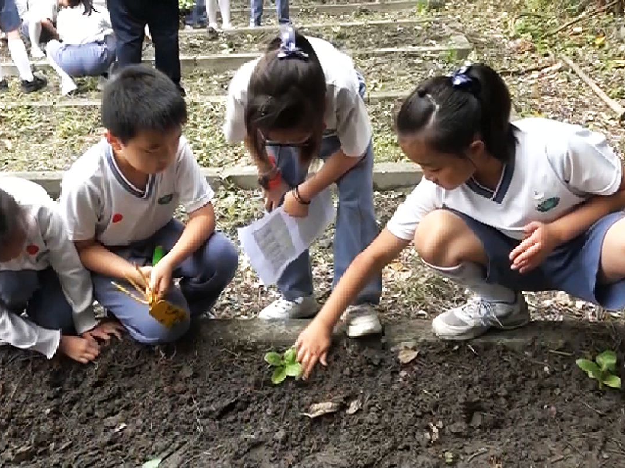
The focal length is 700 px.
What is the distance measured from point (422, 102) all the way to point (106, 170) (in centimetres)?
88

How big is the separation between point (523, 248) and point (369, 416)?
1.97 feet

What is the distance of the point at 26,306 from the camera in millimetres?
2088

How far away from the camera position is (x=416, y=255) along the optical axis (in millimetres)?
2698

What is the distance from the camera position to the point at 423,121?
1557 millimetres

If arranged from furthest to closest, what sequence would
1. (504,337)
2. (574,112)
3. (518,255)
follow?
(574,112) > (504,337) > (518,255)

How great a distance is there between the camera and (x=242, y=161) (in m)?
3.50

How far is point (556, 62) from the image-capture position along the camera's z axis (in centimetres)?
450

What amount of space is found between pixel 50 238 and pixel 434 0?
5.63 m

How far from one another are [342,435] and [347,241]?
1.84 feet

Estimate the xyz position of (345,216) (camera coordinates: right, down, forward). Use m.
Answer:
(0.10, -0.05, 2.04)

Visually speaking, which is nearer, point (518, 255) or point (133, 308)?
point (518, 255)

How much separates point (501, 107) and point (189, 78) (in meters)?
3.79

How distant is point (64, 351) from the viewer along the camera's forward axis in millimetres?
2022

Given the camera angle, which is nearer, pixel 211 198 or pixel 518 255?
pixel 518 255

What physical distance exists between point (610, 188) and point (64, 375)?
5.16 ft

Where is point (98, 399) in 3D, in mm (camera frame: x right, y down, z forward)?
(-604, 468, 1955)

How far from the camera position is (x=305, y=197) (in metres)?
1.98

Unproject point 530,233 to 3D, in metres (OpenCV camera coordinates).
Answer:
(0.53, 0.00, 1.70)

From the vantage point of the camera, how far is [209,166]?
347cm

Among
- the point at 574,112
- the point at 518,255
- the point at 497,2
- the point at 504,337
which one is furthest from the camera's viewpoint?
the point at 497,2

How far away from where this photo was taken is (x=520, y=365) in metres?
1.92

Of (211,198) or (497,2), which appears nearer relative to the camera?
(211,198)
